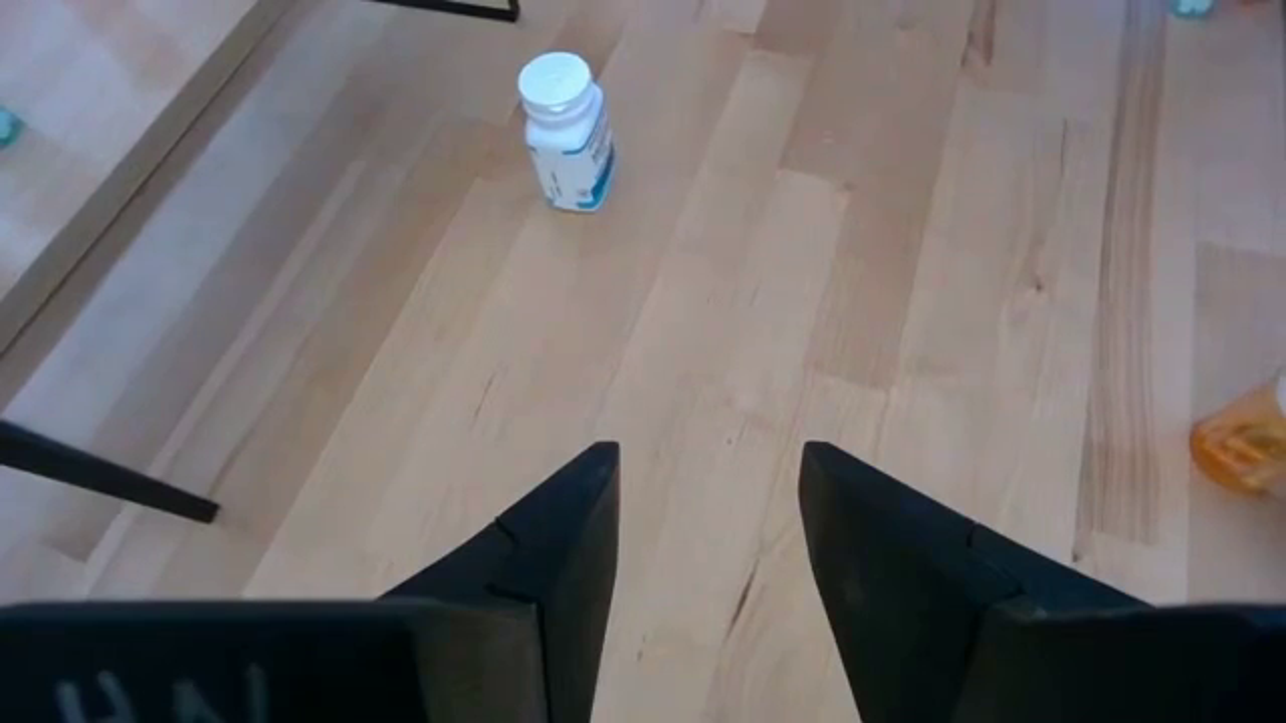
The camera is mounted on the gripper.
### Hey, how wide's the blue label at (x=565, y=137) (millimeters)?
50 millimeters.

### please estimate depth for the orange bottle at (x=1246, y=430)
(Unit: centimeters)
28.3 centimeters.

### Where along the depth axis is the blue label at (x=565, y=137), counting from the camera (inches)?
13.9 inches.

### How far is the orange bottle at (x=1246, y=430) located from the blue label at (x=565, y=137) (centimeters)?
35.2 centimeters.

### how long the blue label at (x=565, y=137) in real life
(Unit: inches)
3.5 inches.

